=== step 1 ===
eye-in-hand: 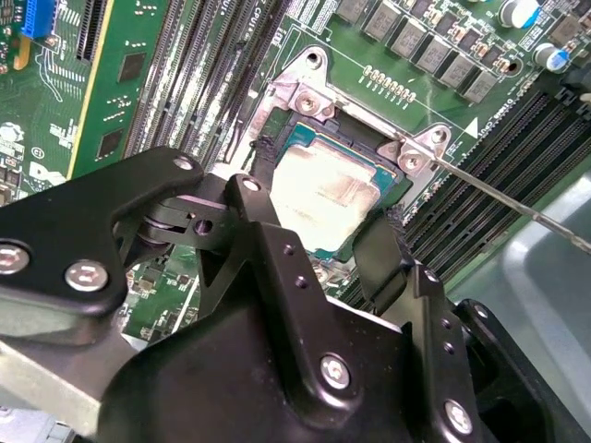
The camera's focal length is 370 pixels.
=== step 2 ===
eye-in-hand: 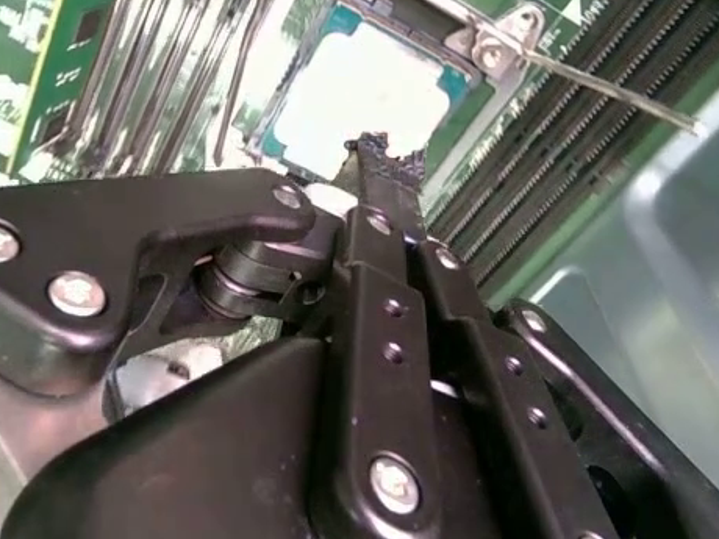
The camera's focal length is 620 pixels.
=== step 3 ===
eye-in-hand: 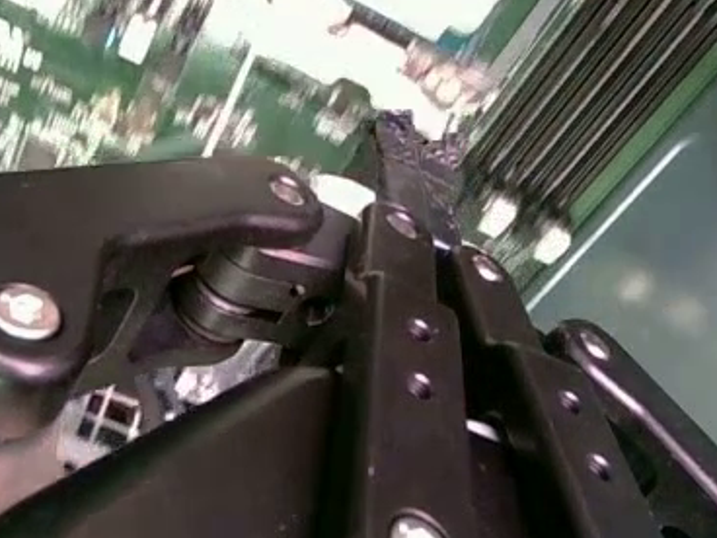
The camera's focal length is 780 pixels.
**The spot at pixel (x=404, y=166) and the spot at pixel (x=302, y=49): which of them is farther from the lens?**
The spot at pixel (x=302, y=49).

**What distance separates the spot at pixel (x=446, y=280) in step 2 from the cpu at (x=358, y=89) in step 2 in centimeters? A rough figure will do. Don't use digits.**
Eight centimetres.

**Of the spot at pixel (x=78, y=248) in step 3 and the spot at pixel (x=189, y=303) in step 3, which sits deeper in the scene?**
The spot at pixel (x=189, y=303) in step 3.

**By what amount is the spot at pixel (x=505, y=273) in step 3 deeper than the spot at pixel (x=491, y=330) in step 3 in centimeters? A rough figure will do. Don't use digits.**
Two centimetres.

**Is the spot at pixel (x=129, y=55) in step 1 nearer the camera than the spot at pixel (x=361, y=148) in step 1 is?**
Yep.

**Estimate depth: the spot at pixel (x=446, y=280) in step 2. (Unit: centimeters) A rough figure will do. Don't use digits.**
Twelve centimetres.

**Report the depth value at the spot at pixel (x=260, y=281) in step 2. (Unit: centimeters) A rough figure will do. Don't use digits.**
Eleven centimetres.

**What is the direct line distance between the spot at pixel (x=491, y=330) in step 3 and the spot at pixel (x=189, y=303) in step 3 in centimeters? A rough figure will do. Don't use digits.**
Four centimetres.

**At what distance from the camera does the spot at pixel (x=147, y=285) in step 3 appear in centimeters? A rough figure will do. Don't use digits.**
Ten centimetres.

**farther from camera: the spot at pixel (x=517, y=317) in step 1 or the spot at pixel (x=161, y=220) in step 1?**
The spot at pixel (x=517, y=317) in step 1.

